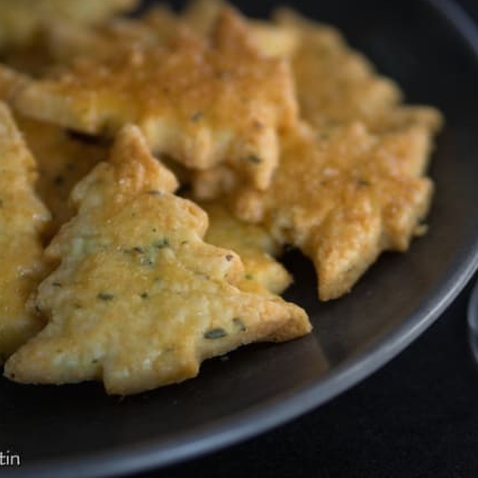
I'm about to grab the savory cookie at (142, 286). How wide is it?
48 millimeters

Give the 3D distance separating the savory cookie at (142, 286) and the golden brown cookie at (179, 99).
53 millimeters

